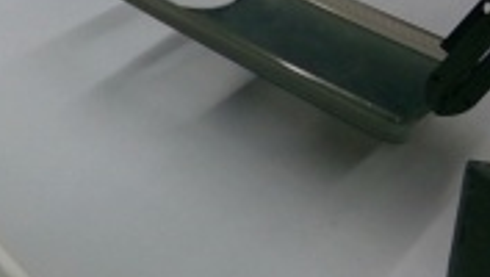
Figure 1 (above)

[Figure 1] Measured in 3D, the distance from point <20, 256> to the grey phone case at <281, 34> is 14.0 centimeters.
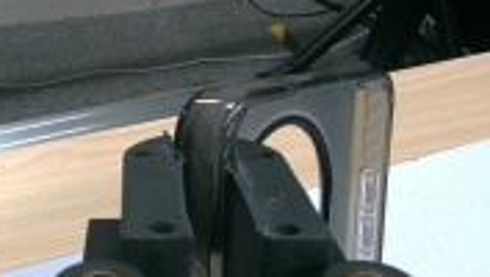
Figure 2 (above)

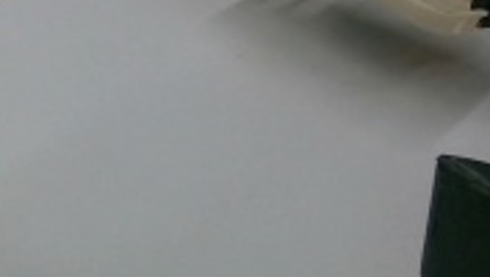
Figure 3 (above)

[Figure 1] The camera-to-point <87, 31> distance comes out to 33.2 centimeters.
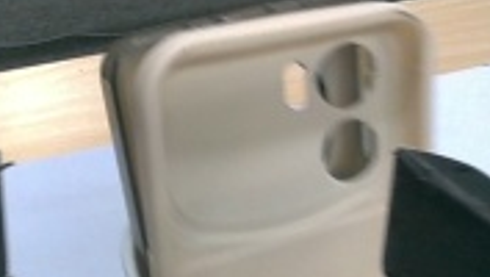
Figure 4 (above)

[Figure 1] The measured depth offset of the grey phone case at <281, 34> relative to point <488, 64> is 3.7 centimeters.
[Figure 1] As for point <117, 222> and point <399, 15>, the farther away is point <399, 15>.
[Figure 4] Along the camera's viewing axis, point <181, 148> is 14.7 centimeters out.
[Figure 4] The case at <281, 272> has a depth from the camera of 17.5 centimeters.
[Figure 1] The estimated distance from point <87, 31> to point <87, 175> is 11.5 centimeters.
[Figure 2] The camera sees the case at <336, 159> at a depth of 13.7 centimeters.
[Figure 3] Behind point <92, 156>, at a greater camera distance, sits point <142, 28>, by 9.9 centimeters.
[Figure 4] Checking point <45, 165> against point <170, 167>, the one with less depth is point <170, 167>.
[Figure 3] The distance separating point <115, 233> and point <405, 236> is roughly 12.1 centimeters.
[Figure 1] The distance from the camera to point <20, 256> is 21.6 centimeters.
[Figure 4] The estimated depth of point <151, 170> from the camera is 14.0 centimeters.
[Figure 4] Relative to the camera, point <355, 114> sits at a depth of 17.0 centimeters.
